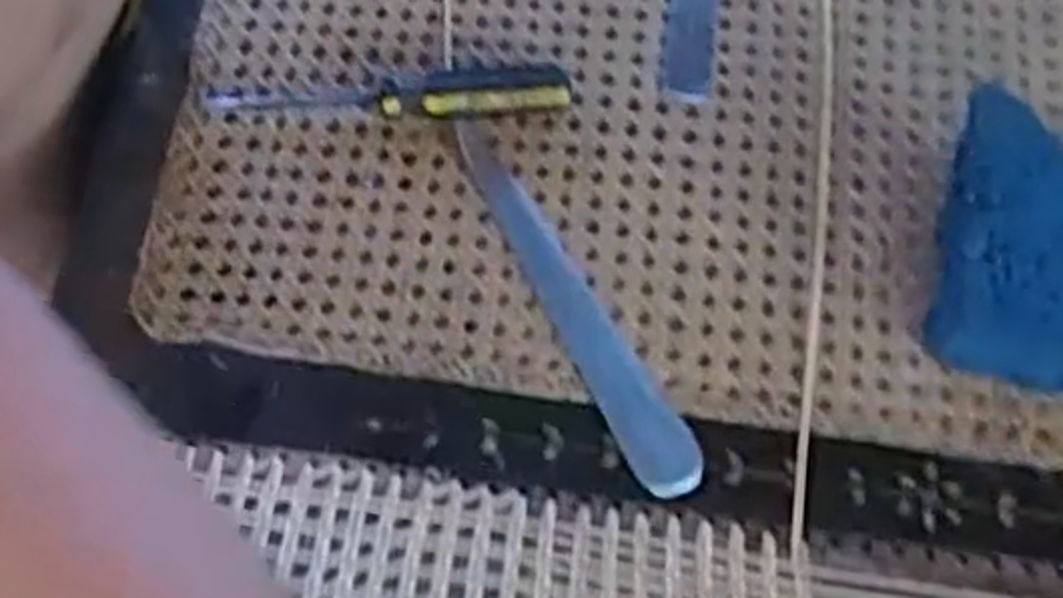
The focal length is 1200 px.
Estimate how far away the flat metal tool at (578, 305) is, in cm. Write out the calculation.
Edge pixels: (473, 123), (687, 498)
Real span across the view ≈ 19.1 cm
Span in pixels = sqrt((687 - 473)^2 + (498 - 123)^2) = 432 px
Distance = focal length * real span / span in pixels = 1200 * 19.1 / 432 = 53.1 cm
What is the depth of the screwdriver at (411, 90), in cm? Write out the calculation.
Edge pixels: (202, 109), (572, 87)
Real span across the view ≈ 17.2 cm
Span in pixels = sqrt((572 - 202)^2 + (109 - 87)^2) = 371 px
Distance = focal length * real span / span in pixels = 1200 * 17.2 / 371 = 55.6 cm
